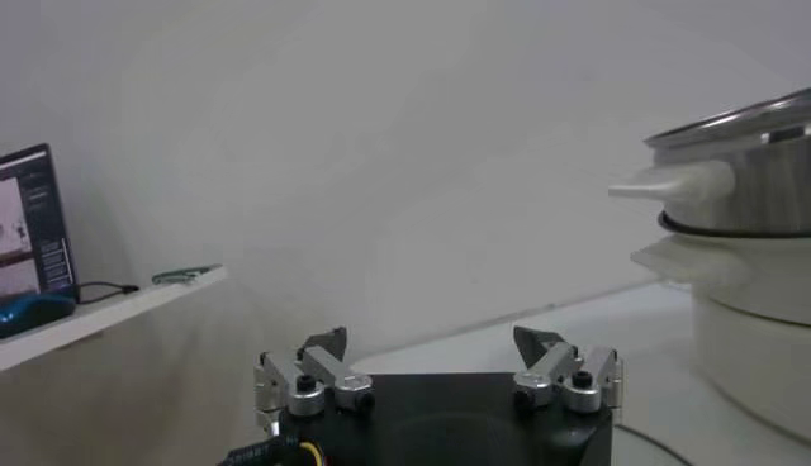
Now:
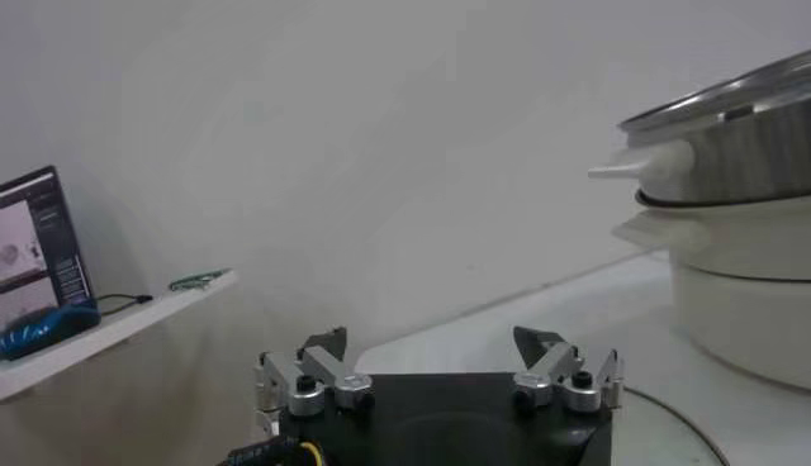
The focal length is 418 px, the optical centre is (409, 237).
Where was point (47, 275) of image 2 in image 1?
[31, 257]
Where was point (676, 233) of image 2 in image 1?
[704, 264]
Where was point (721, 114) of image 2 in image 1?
[766, 135]
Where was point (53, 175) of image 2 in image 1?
[46, 153]
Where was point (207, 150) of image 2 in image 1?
[208, 140]
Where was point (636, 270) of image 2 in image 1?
[647, 297]
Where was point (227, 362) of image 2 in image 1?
[212, 362]
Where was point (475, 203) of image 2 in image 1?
[482, 215]
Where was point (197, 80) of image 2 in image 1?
[203, 67]
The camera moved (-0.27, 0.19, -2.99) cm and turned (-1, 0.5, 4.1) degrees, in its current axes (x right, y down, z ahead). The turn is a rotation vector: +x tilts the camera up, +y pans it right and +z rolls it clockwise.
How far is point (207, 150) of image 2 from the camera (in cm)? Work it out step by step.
In image 1: (208, 140)
Lens distortion: small
With the camera's turn undone = (208, 140) rotated by (1, -0.5, -4.1) degrees = (196, 147)
Disparity in x = 196 - 207 = -11 px
Pixels from centre = 196 - 409 = -213 px
Depth = (focal length × move right - pixels from centre × move ahead) / disparity = (418 × (-0.27) - (-213) × (-2.99)) / (-11) = (-112.86 - 636.87) / (-11) = -749.73 / (-11) = 68.2 cm
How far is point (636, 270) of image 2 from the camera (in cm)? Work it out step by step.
In image 1: (647, 297)
Lens distortion: small
With the camera's turn undone = (647, 297) rotated by (1, -0.5, -4.1) degrees = (645, 272)
Disparity in x = 645 - 636 = 9 px, too small to triangulate
Depth by eye ≈ 61.5 cm
